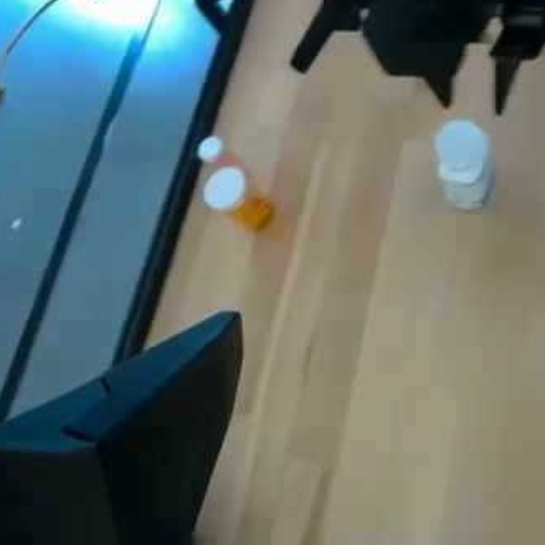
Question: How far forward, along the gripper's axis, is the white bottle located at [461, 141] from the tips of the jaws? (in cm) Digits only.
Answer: 34

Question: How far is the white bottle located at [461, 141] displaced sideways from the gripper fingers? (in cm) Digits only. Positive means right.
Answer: 7

